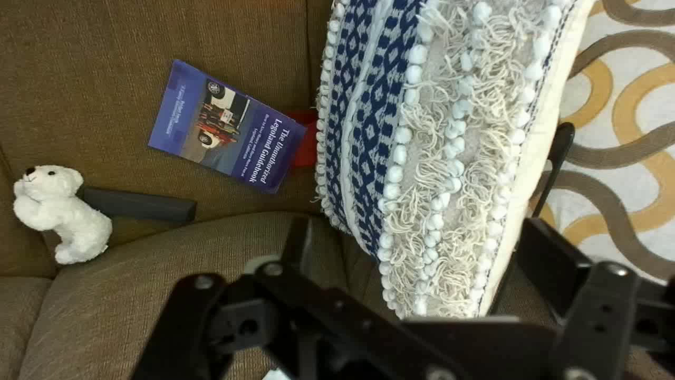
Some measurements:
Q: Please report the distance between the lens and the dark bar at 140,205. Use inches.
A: 27.2 inches
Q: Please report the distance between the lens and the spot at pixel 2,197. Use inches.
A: 25.9 inches
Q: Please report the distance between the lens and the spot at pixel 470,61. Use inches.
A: 12.5 inches
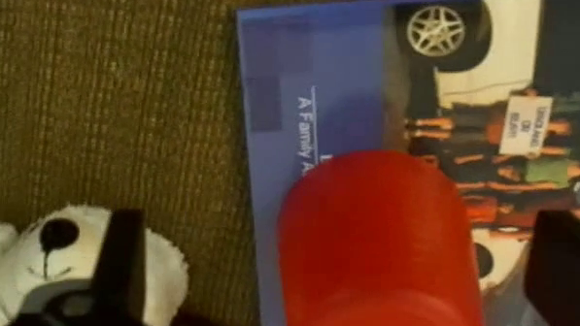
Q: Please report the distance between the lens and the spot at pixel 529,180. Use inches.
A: 11.1 inches
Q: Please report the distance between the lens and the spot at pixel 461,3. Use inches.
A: 10.1 inches
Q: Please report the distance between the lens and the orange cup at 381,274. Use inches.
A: 8.7 inches
